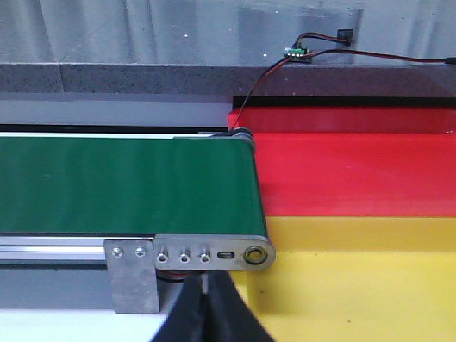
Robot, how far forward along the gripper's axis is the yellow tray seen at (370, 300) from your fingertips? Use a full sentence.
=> Only counting the approach direction, the yellow tray seen at (370, 300) is forward of the fingertip plane by 17.8 centimeters.
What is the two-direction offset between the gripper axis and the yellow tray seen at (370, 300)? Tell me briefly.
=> It's 12.2 centimeters to the right and 12.1 centimeters down.
